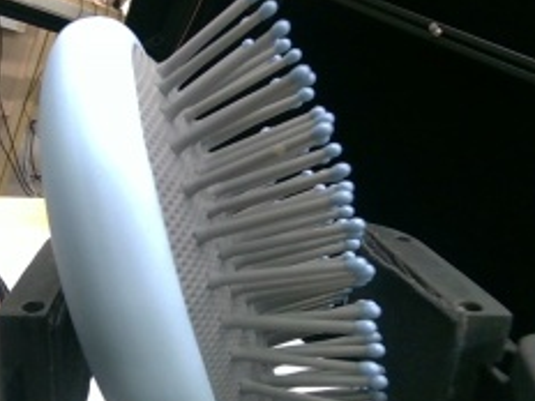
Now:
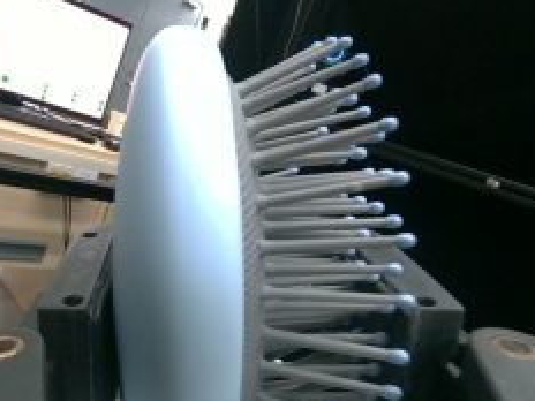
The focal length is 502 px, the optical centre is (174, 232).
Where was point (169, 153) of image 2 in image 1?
moved
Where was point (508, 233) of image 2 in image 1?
[440, 84]
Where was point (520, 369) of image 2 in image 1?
on the gripper
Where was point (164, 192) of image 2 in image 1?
moved
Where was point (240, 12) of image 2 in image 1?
out of view
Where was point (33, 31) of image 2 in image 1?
out of view
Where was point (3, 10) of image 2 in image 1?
out of view
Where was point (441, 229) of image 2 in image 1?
[379, 80]
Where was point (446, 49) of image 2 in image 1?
out of view
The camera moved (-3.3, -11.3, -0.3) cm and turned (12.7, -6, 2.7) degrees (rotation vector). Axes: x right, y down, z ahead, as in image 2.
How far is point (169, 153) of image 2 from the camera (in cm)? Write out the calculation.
Same point in image 1: it moved, so can't triangulate
Estimated depth ~ 7.4 cm
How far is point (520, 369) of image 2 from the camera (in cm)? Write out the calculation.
Same point in image 1: it moves with the camera, so can't triangulate
Estimated depth ~ 6.7 cm
